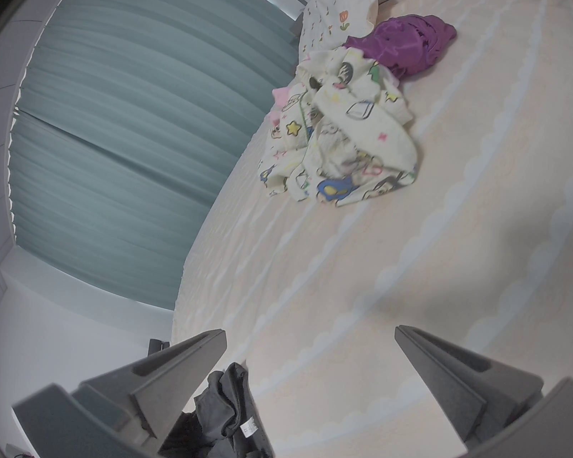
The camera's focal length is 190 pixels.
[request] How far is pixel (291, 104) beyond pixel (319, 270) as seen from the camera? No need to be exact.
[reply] Around 6 cm.
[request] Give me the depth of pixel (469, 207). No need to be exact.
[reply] Around 10 cm.
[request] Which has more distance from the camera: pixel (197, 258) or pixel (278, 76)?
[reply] Pixel (278, 76).
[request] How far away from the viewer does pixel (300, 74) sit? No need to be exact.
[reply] Around 23 cm.
